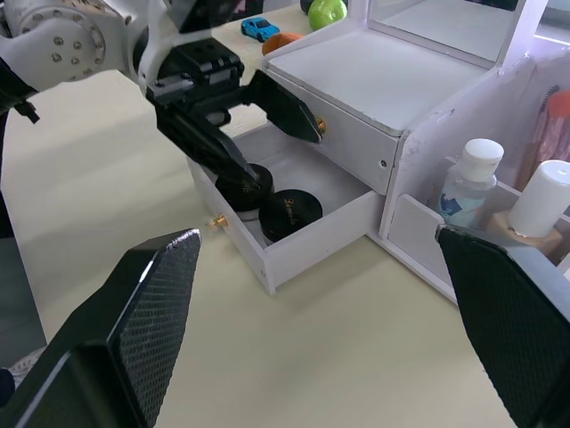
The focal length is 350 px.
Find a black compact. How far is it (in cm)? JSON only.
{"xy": [288, 209], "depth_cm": 29.4}
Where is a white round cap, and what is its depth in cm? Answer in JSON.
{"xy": [543, 201], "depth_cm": 20.5}
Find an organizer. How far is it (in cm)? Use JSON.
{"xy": [401, 102], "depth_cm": 25.4}
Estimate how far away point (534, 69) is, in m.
0.292
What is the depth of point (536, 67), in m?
0.290
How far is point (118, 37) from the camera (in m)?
0.249
